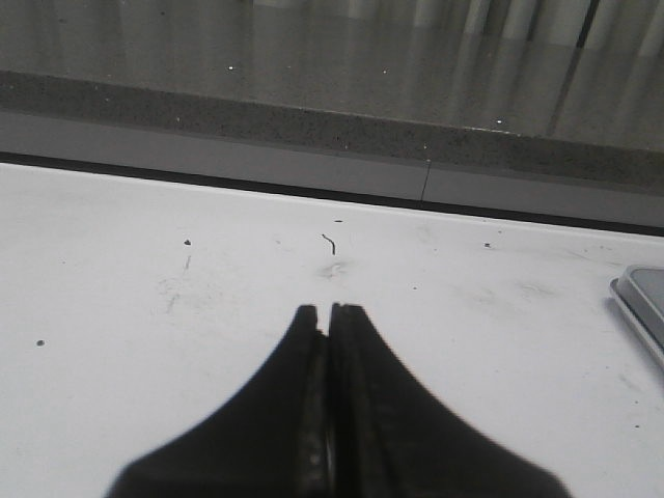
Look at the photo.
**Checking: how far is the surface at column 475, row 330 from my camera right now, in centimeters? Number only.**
38.3

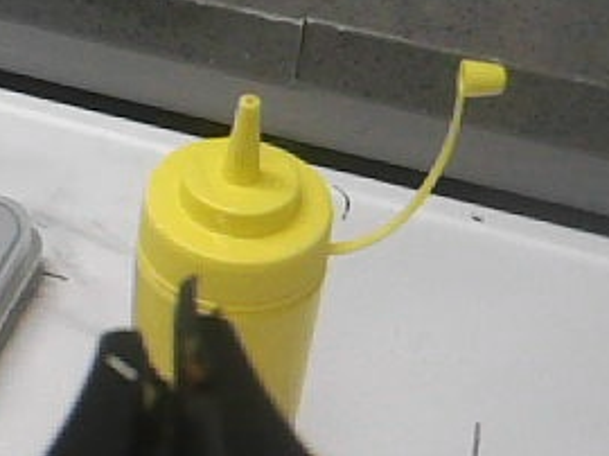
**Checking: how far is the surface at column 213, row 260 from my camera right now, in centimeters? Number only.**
34.6

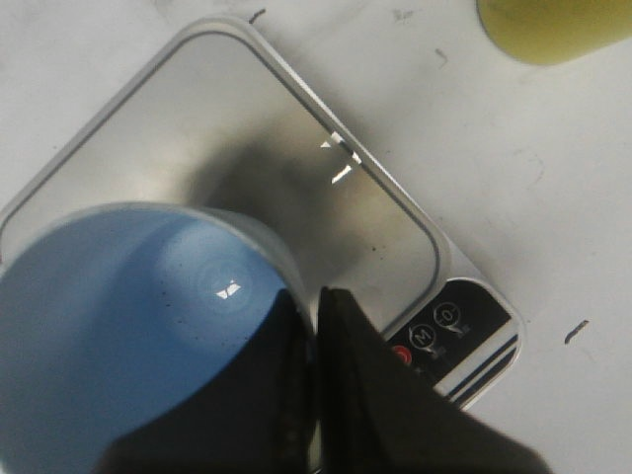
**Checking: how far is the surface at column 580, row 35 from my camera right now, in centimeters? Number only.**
17.3

